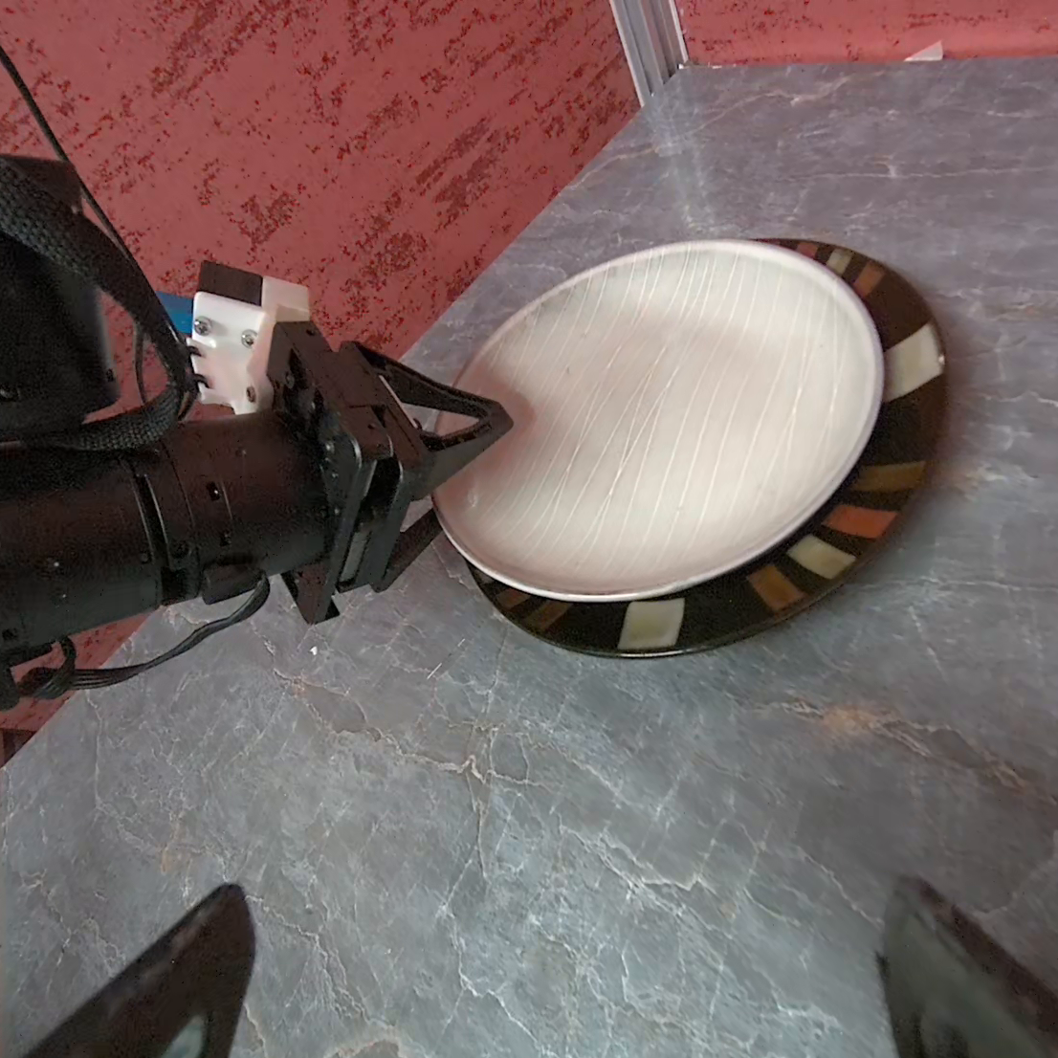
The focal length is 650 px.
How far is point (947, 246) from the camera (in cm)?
31.0
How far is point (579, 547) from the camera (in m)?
0.283
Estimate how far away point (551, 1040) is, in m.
0.211
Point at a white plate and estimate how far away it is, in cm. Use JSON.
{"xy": [686, 376], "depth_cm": 31.4}
